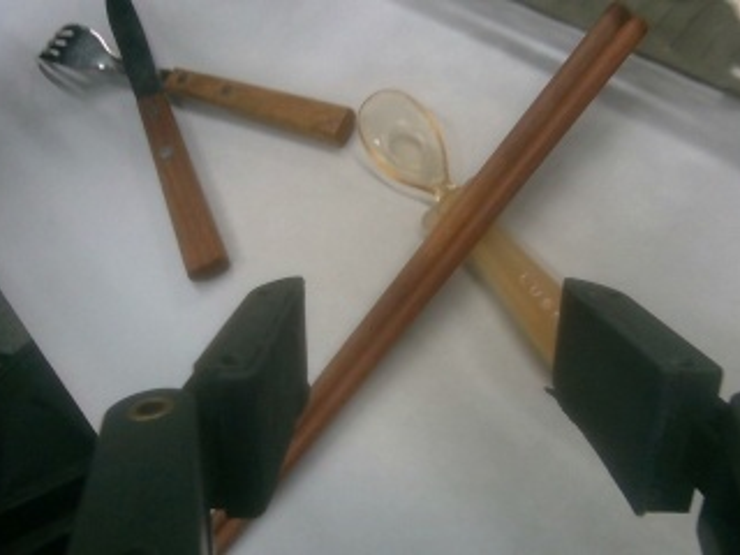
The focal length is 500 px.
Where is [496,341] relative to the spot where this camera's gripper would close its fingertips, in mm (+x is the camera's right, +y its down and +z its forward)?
(29, 14, 52)

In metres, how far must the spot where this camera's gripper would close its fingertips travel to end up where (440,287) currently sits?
0.065

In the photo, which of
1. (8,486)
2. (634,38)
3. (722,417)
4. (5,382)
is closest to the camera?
(722,417)

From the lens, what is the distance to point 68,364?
7.98 inches

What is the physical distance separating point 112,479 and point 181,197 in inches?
6.61

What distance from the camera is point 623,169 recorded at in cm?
17.5

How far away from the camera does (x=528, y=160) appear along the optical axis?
165 millimetres

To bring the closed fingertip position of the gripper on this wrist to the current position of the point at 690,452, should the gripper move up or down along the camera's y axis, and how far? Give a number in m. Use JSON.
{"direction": "down", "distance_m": 0.018}

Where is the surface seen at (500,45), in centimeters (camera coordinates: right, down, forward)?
(5.5, -9.8, 20.9)

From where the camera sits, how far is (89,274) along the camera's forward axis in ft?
0.714

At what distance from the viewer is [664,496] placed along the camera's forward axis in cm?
7.1

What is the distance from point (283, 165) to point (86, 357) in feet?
0.361

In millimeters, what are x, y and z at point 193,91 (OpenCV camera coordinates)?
(-79, -84, 228)

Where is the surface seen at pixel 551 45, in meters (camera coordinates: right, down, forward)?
(0.074, -0.095, 0.202)

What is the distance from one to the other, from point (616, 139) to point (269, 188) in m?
0.136

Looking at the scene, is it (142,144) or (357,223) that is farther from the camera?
(142,144)

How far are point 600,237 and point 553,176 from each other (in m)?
0.028

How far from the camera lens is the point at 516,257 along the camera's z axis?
0.520 feet

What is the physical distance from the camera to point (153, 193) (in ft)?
0.741

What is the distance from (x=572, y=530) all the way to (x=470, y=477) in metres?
0.031

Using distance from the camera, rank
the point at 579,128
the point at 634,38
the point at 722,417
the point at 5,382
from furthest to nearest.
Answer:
1. the point at 5,382
2. the point at 579,128
3. the point at 634,38
4. the point at 722,417

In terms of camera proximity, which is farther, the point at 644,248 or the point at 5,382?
the point at 5,382

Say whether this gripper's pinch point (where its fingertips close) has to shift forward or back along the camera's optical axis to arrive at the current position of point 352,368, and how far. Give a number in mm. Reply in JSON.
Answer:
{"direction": "forward", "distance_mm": 49}

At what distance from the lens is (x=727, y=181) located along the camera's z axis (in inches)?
6.47

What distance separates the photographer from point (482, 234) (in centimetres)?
16.5

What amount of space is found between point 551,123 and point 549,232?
36 millimetres

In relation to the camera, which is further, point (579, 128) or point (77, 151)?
point (77, 151)
